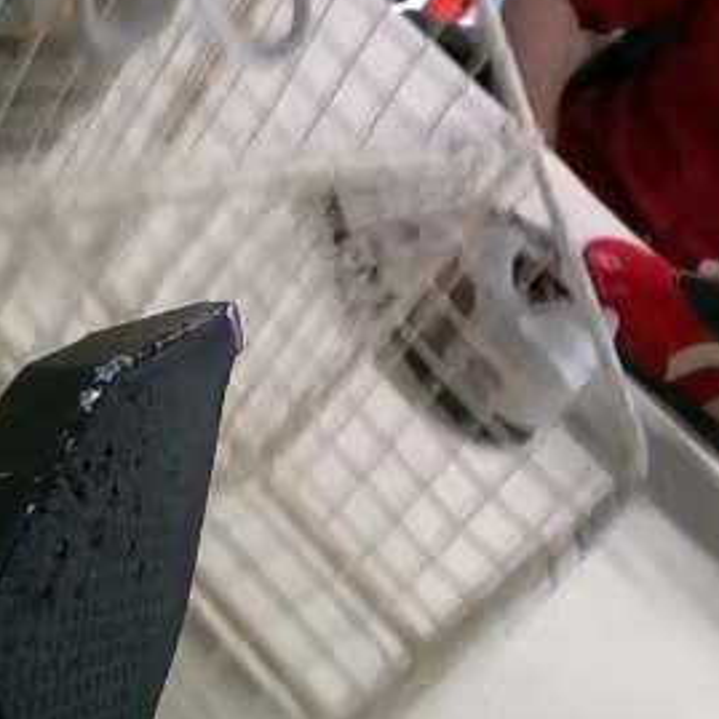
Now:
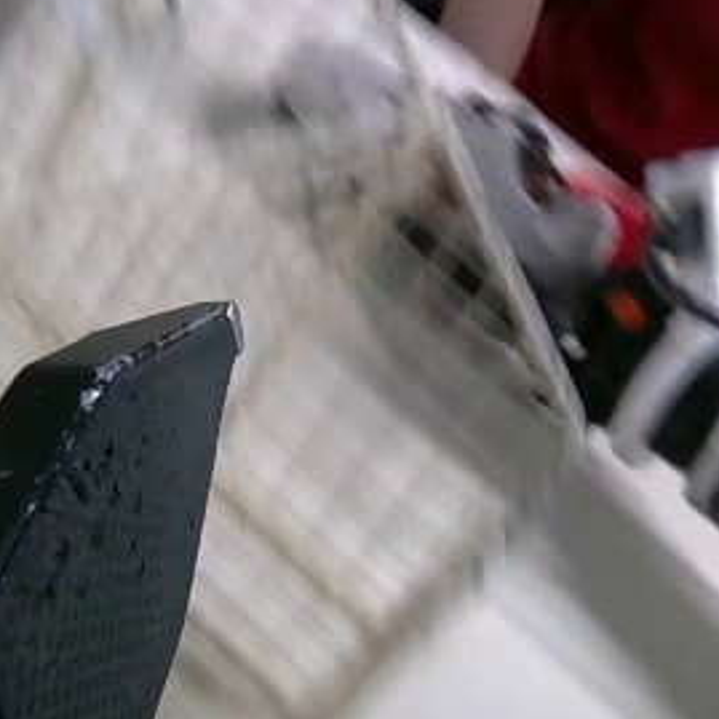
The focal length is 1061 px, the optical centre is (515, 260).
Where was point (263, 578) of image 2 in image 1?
[313, 590]
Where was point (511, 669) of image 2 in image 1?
[547, 701]
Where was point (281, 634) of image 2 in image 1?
[333, 639]
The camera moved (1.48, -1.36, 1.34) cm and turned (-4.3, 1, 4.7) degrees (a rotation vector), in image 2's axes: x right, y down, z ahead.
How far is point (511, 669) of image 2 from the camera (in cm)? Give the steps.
Match in image 1: (547, 701)
Lens distortion: small
With the camera's turn undone = (547, 701) rotated by (4.3, -1, -4.7) degrees = (560, 607)
Disparity in y = 607 - 669 = -62 px
Pixels from centre = 607 - 260 = 347 px
Depth = (focal length * move down - pixels from centre * move ahead) / disparity = (1061 * (-1.36) - 347 * 1.34) / (-62) = (-1442.96 - 464.98) / (-62) = -1907.94 / (-62) = 30.8 cm
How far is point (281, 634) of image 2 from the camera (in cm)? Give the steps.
Match in image 1: (333, 639)
Lens distortion: small
With the camera's turn undone = (333, 639) rotated by (4.3, -1, -4.7) degrees = (346, 566)
Disparity in y = 566 - 634 = -68 px
Pixels from centre = 566 - 260 = 306 px
Depth = (focal length * move down - pixels from centre * move ahead) / disparity = (1061 * (-1.36) - 306 * 1.34) / (-68) = (-1442.96 - 410.04) / (-68) = -1853 / (-68) = 27.2 cm
